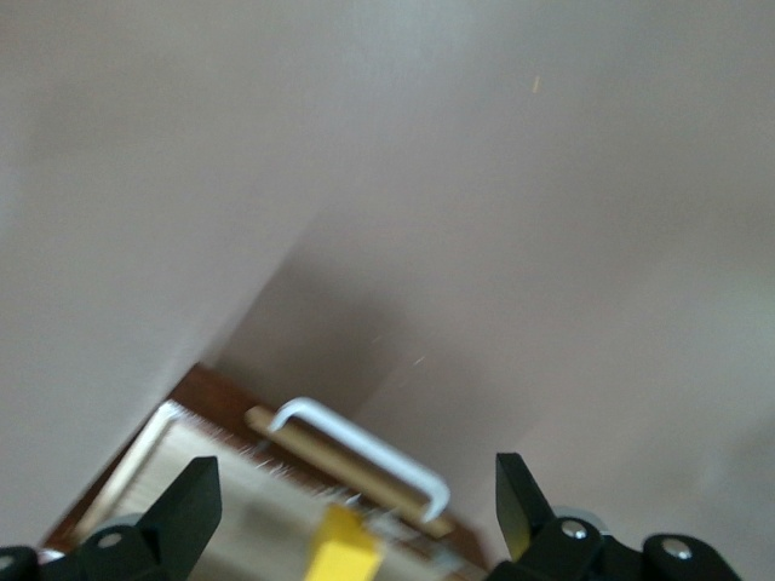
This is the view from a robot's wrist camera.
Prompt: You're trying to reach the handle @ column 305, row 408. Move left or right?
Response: Left

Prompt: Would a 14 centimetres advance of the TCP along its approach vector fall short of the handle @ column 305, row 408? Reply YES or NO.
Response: YES

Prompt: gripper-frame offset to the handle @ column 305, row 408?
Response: Left: 5.6 centimetres, down: 6.0 centimetres, forward: 21.4 centimetres

